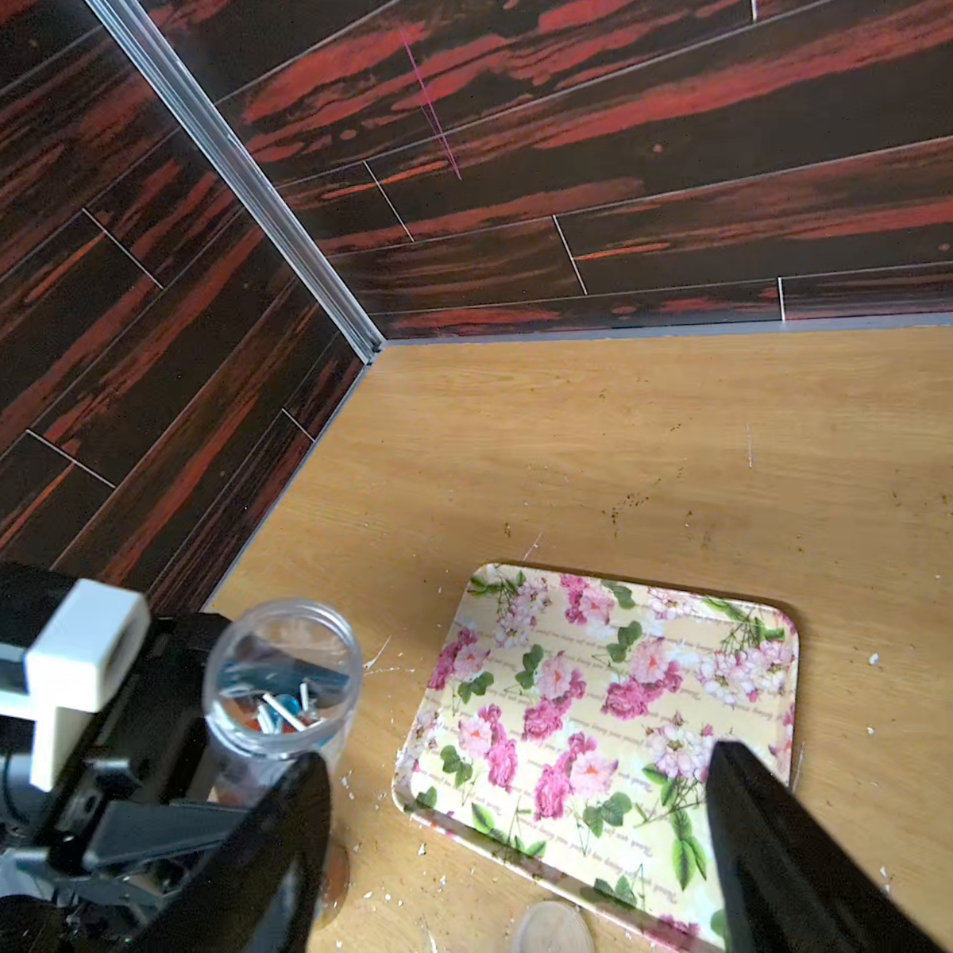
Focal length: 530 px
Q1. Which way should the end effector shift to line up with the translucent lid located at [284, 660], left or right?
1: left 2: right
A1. 1

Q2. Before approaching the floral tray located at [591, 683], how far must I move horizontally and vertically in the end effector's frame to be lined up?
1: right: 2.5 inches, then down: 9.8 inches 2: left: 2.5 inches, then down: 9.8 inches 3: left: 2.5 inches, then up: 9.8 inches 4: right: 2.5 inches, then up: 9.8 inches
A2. 1

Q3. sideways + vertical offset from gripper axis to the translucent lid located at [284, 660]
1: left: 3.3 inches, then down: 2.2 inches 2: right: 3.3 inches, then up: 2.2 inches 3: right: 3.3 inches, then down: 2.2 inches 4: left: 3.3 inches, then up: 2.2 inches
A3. 1

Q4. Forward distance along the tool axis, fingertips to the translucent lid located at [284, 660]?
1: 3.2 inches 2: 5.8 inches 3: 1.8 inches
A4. 1

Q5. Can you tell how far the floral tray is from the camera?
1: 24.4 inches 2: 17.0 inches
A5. 2

